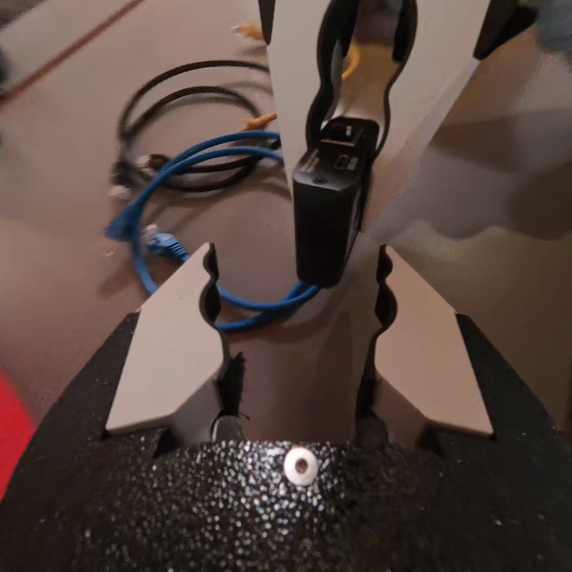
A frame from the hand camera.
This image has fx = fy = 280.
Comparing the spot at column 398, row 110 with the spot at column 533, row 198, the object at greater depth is the spot at column 533, row 198.
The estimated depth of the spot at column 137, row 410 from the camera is 6.5 centimeters.
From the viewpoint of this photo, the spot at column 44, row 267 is 23.0 centimeters away.
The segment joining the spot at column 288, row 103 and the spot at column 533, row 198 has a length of 19.9 centimeters.
